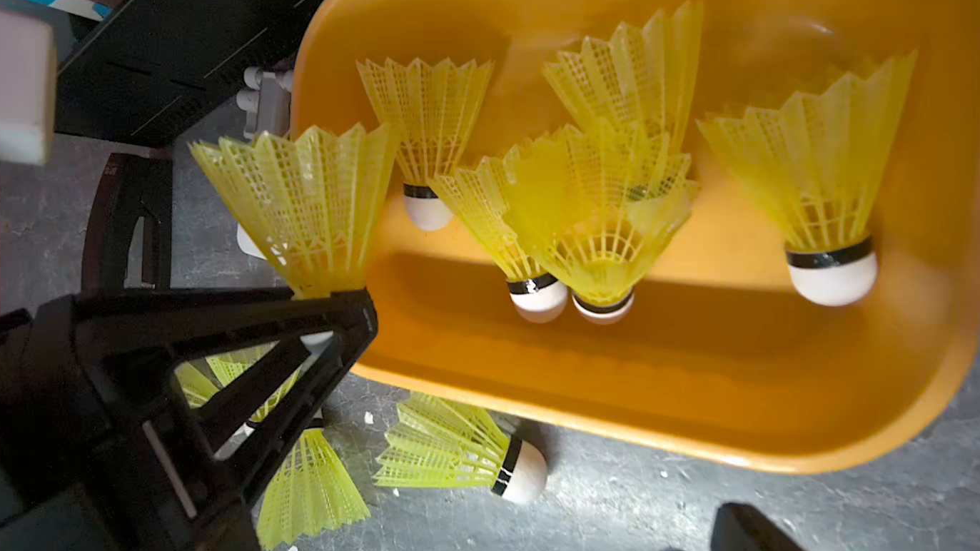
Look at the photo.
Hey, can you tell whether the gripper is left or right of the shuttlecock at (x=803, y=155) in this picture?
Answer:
left
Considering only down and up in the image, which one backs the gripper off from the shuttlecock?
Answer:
down
